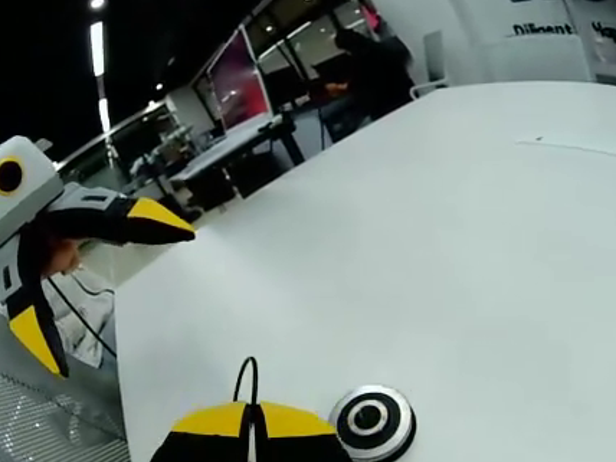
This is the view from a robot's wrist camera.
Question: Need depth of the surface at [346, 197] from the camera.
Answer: 41.2 centimetres

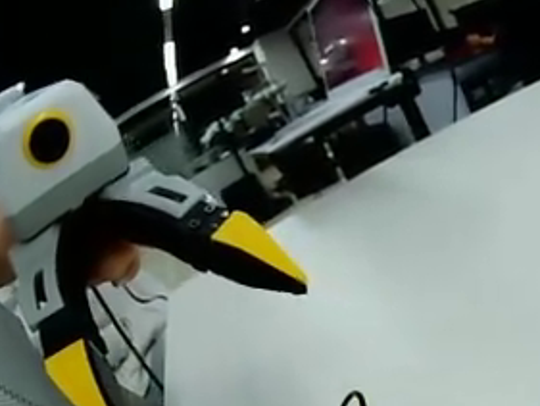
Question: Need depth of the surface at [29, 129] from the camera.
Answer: 17.4 centimetres

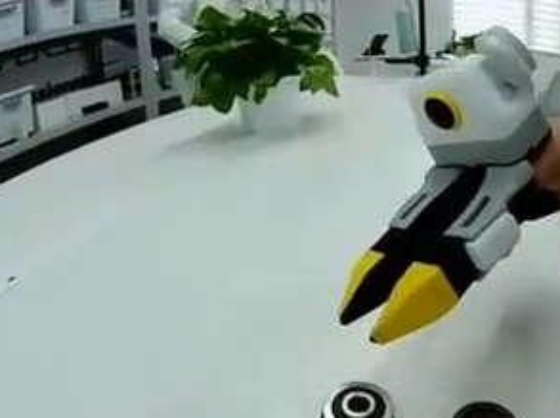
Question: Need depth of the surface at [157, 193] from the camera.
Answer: 62.8 centimetres

